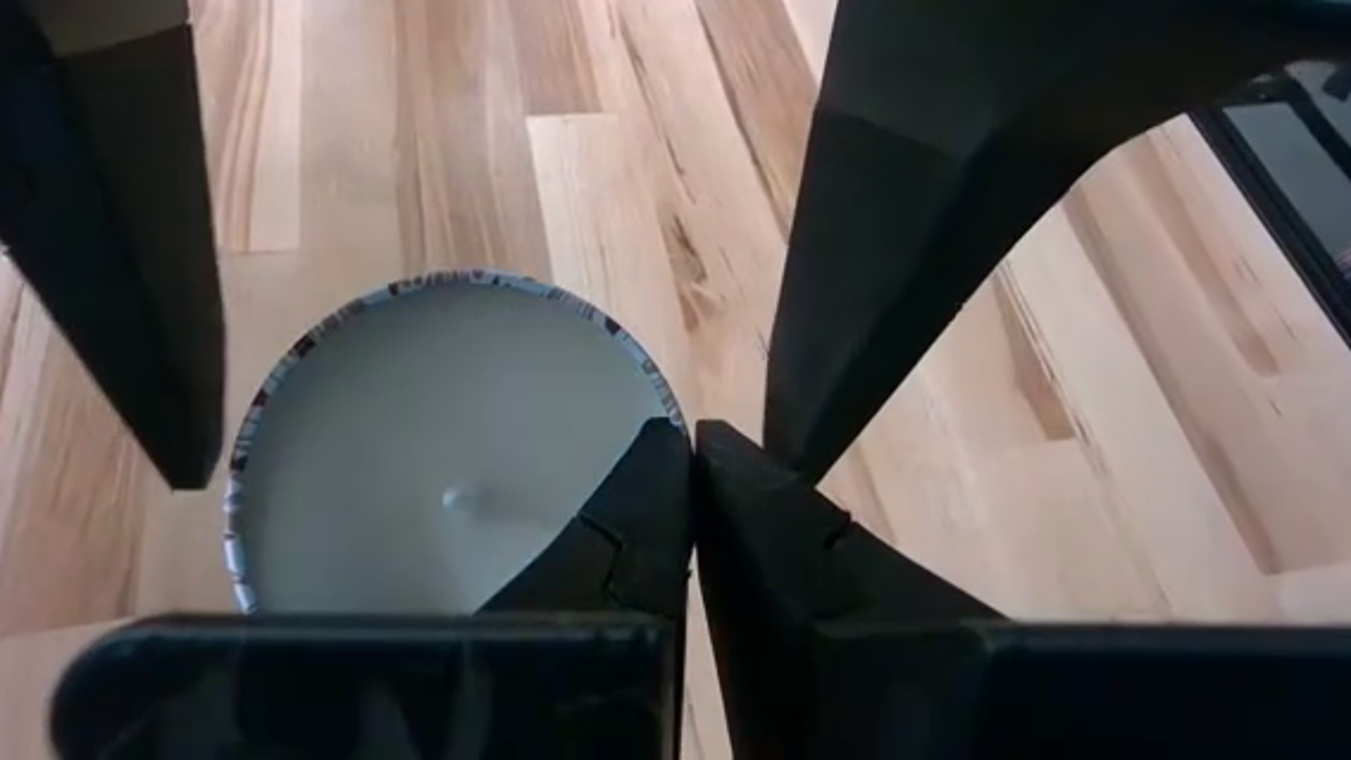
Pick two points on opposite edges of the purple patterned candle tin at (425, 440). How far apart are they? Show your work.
True span ≈ 5.7 cm
Opposite edges: (242, 602), (583, 302)
Span in the image = √((583 - 242)² + (602 - 302)²) = 454 px
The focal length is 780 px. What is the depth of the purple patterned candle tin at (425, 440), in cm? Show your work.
Distance from the camera = focal length · true span / span in the image = 780 · 5.7 / 454 = 9.8 cm
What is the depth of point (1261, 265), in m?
0.329
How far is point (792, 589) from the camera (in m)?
0.063
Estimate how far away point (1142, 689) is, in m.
0.035
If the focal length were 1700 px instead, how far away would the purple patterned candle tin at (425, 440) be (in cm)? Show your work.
Distance from the camera = focal length · true span / span in the image = 1700 · 5.7 / 454 = 21.3 cm
